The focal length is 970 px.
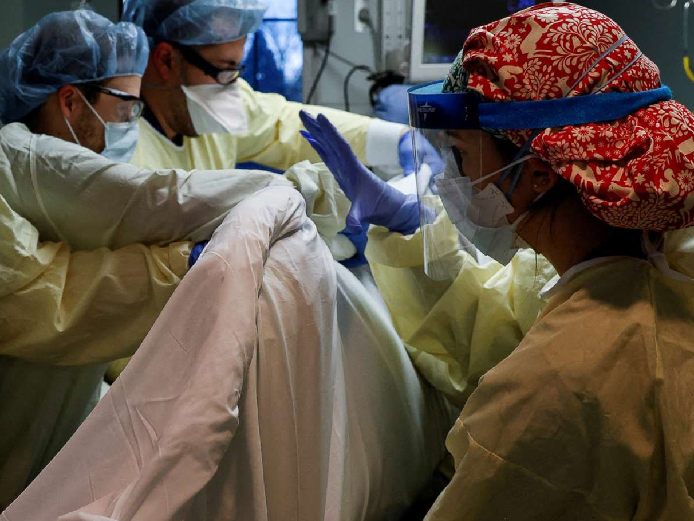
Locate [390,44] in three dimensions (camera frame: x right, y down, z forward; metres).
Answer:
(0.14, -0.74, 3.47)

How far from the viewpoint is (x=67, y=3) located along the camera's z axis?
4.14 metres

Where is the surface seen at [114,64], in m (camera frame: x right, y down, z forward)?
(-0.49, -0.41, 2.01)

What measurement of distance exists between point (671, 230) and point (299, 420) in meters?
0.46

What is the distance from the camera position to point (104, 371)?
1854 millimetres

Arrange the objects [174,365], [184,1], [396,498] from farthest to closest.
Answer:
[184,1] > [396,498] > [174,365]

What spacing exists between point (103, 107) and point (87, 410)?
25.7 inches

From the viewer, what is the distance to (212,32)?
2.32 meters

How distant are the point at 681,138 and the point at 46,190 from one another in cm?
106

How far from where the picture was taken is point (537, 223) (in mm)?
1213

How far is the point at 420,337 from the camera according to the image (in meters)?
1.65

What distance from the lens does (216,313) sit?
1.08 meters

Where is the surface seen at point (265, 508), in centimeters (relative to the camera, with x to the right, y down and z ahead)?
(-9, 28, 106)

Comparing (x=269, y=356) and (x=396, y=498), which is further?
(x=396, y=498)

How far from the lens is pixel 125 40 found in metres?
2.02

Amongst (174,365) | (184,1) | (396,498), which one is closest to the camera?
(174,365)

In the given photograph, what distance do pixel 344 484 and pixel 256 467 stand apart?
0.27 metres

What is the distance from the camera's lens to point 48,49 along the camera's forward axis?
6.48 feet

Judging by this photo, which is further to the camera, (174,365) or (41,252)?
(41,252)

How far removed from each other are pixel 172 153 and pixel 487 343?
3.62 ft

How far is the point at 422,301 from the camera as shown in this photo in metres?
1.68

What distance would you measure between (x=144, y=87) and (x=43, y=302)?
39.0 inches

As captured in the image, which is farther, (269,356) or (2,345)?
(2,345)
